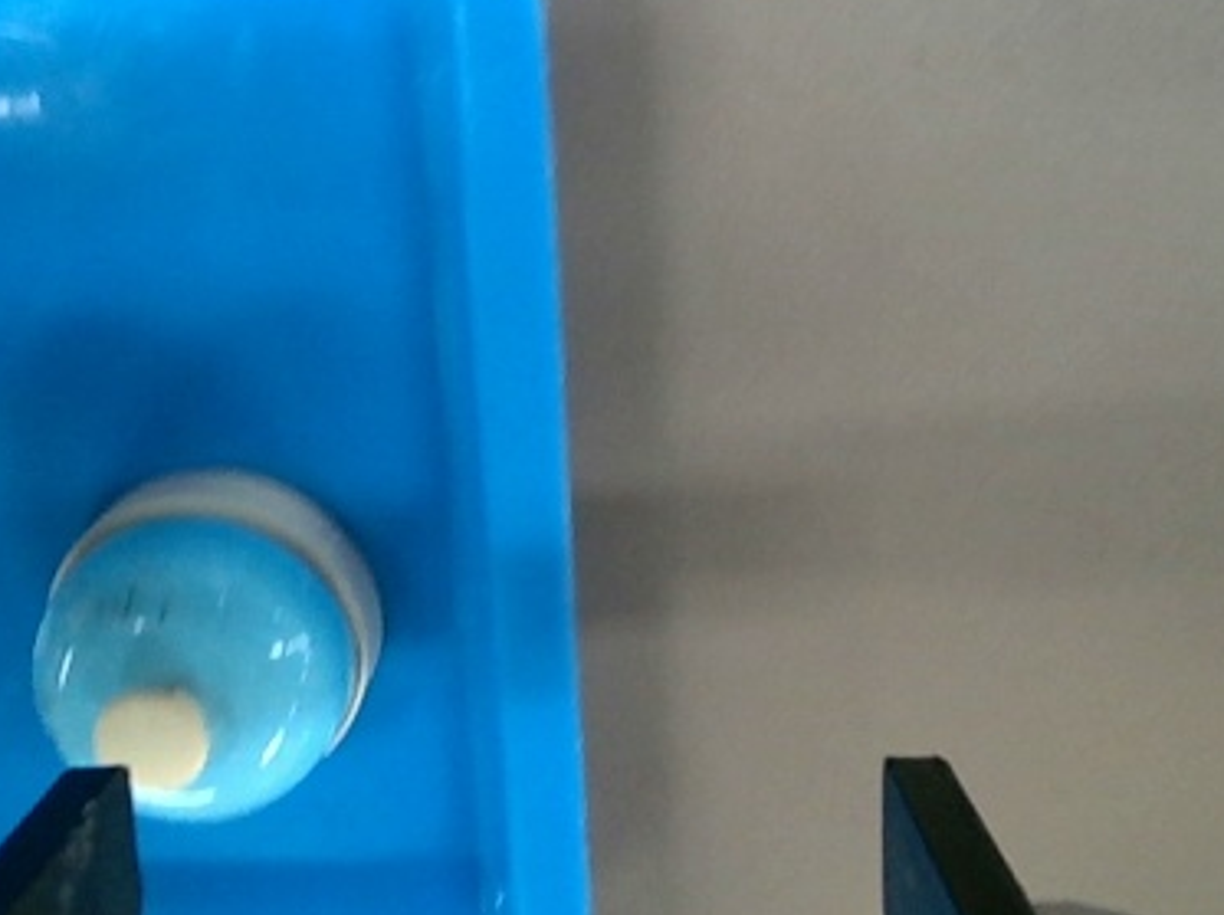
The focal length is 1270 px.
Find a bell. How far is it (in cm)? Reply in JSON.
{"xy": [201, 647], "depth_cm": 22.1}
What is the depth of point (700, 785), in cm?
26.5
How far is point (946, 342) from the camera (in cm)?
23.6
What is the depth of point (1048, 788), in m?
0.262
